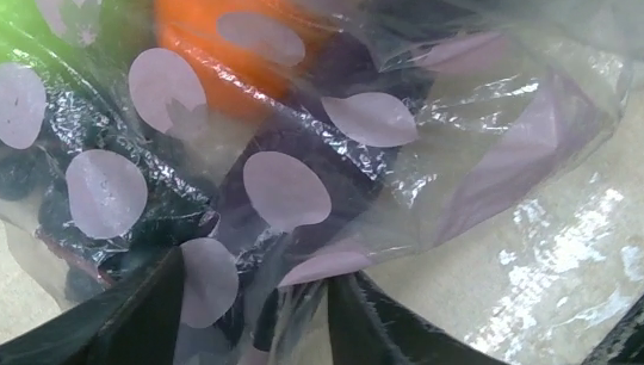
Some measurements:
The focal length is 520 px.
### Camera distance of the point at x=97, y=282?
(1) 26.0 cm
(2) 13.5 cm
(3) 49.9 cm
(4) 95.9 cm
2

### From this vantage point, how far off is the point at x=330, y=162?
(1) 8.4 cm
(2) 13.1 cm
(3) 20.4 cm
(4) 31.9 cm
2

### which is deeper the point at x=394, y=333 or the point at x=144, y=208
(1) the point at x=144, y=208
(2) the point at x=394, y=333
1

